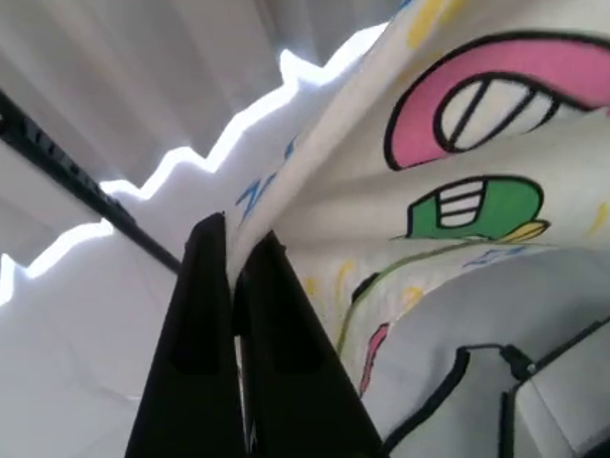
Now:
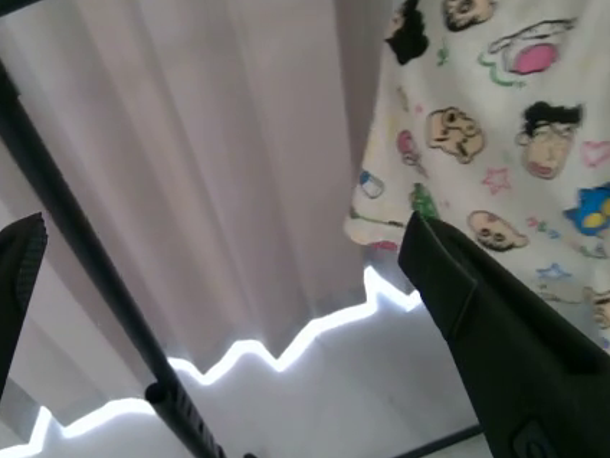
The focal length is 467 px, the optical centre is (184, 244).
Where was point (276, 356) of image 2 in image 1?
[205, 157]
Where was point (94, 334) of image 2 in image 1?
[18, 167]
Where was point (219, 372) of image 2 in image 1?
[155, 185]
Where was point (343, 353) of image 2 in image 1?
[267, 139]
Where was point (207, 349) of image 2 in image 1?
[135, 162]
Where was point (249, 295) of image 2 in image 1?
[163, 99]
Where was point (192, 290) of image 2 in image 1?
[103, 103]
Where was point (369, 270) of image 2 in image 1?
[280, 50]
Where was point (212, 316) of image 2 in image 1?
[133, 129]
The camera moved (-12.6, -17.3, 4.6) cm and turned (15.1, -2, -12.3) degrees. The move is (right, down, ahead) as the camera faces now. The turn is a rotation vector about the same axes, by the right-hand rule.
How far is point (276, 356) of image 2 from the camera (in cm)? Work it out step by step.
Same point in image 1: (205, 157)
Lens distortion: small
With the camera's turn undone = (205, 157) rotated by (-15.1, 2, 12.3) degrees = (226, 288)
Shift in y = 288 - 356 = -68 px
Pixels from centre = 288 - 244 = 44 px
Depth = (focal length * move down - pixels from centre * move ahead) / shift = (467 * (-17.3) - 44 * 4.6) / (-68) = (-8079.1 - 202.4) / (-68) = -8281.5 / (-68) = 121.8 cm
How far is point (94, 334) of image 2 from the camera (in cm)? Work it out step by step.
Same point in image 1: (18, 167)
Lens distortion: small
With the camera's turn undone = (18, 167) rotated by (-15.1, 2, 12.3) degrees = (45, 259)
Shift in y = 259 - 334 = -75 px
Pixels from centre = 259 - 244 = 15 px
Depth = (focal length * move down - pixels from centre * move ahead) / shift = (467 * (-17.3) - 15 * 4.6) / (-75) = (-8079.1 - 69) / (-75) = -8148.1 / (-75) = 108.6 cm
